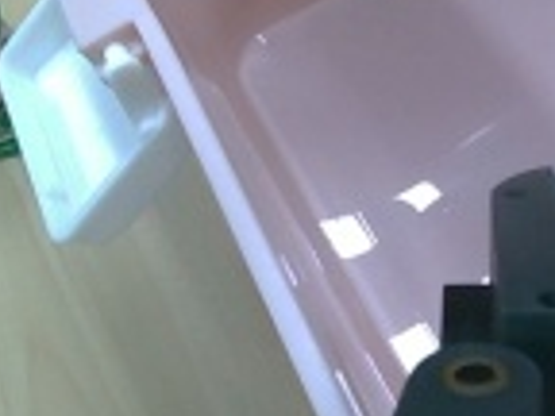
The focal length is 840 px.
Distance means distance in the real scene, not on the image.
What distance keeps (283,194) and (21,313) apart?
0.08 meters

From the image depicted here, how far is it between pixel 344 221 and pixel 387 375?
1.92 inches

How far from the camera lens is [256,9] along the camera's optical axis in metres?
0.28

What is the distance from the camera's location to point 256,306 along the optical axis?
9.48 inches

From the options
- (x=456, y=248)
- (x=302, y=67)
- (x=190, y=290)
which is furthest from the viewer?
(x=302, y=67)

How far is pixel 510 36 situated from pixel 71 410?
167 millimetres

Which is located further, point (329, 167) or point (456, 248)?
point (329, 167)

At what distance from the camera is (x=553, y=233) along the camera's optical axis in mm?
90

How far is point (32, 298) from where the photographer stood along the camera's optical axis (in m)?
0.27

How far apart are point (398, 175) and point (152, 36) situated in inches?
6.14

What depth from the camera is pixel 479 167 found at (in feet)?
0.78

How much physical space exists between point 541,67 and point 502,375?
199 millimetres

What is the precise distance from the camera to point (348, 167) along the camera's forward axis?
0.25 metres

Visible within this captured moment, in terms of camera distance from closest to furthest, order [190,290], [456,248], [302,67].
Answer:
[456,248] → [190,290] → [302,67]

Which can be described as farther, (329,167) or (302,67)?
(302,67)

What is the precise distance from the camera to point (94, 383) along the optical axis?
246 millimetres

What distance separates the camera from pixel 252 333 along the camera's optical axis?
0.777 ft

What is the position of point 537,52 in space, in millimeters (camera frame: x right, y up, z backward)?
(81, 49, -252)

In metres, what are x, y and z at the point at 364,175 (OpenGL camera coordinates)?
(0.026, 0.010, -0.251)

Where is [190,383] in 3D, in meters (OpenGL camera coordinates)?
(-0.021, -0.046, -0.236)

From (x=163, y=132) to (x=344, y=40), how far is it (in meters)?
0.17

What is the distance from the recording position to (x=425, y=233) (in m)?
0.23
